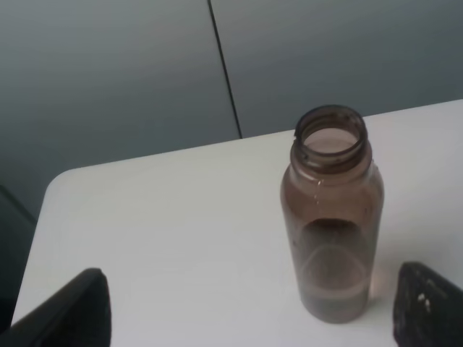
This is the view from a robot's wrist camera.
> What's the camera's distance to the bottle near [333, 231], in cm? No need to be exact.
27
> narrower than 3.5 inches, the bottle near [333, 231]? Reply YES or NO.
YES
